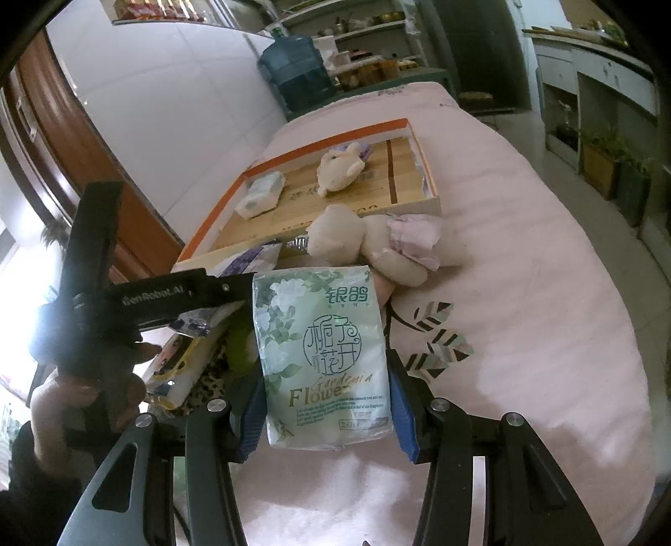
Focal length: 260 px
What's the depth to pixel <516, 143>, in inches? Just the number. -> 45
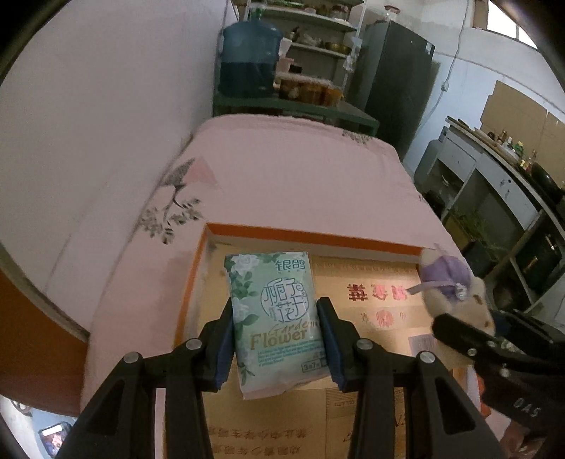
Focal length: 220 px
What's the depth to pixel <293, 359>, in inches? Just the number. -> 4
